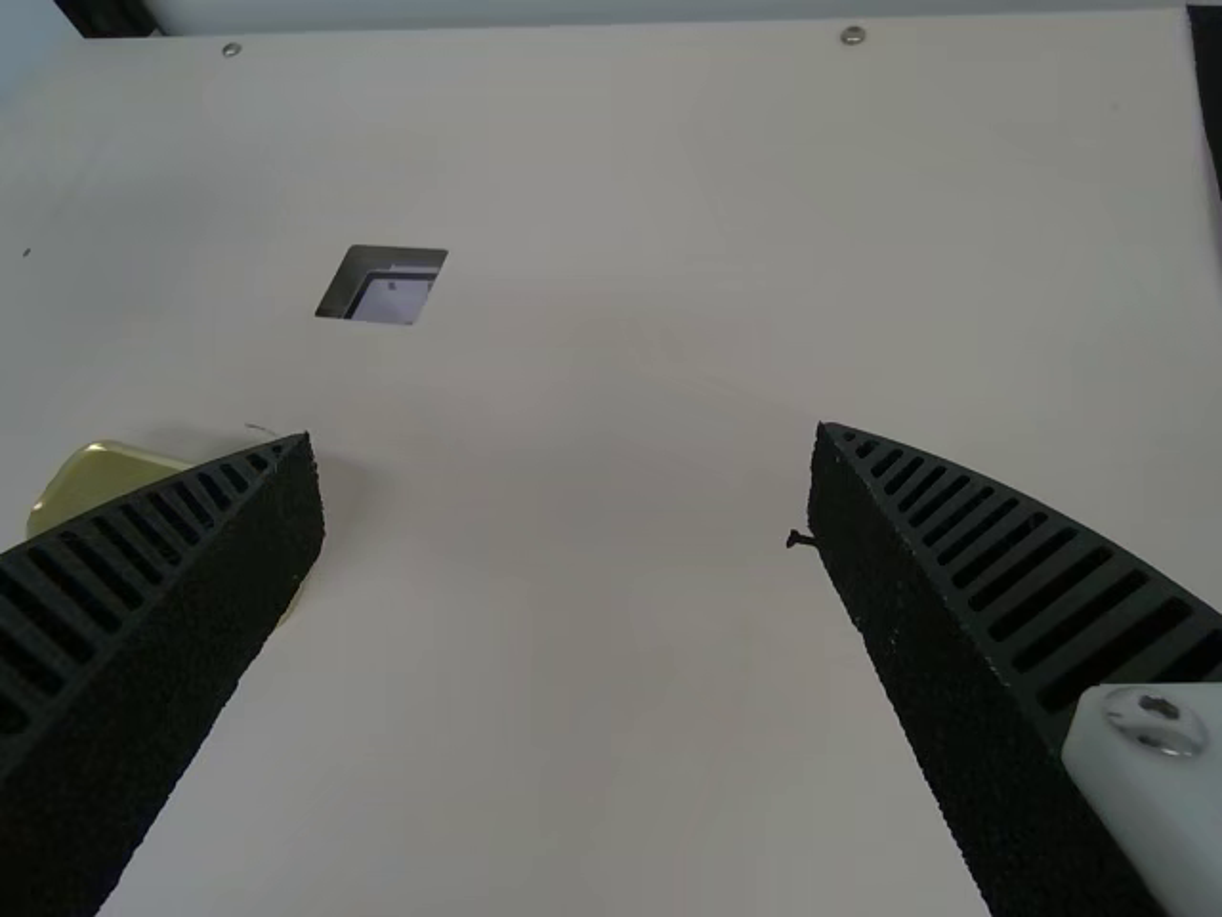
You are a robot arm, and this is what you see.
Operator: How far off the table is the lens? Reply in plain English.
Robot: The camera is at 27.4 centimetres.
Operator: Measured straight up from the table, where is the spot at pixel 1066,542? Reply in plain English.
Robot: It's 18.9 centimetres up.
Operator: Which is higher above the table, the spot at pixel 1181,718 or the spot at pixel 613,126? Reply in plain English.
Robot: The spot at pixel 1181,718 is higher.
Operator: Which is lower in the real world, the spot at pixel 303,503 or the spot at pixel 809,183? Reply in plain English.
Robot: It's the spot at pixel 809,183.
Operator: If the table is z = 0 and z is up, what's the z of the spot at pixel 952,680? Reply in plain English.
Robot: Its height is 18.8 centimetres.
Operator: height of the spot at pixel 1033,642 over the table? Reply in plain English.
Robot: It's 19.5 centimetres up.
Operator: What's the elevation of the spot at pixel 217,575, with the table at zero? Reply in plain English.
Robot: Its height is 19.8 centimetres.
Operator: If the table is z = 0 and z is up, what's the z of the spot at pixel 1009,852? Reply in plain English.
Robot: It's 19.0 centimetres up.
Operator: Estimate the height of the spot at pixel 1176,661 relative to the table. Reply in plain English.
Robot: It's 19.8 centimetres up.
